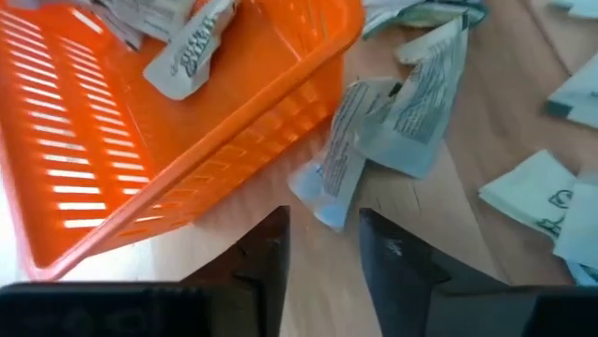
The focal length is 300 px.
Operator: My hand camera: how far up or down to the folded scrap near (341, 164) from my aim? (Unit: cm) Number only. Count down as positive.
Robot: -2
Operator: Approach-axis distance from fingertips to the folded scrap near (341, 164), please. (Unit: cm) Number only.
Robot: 1
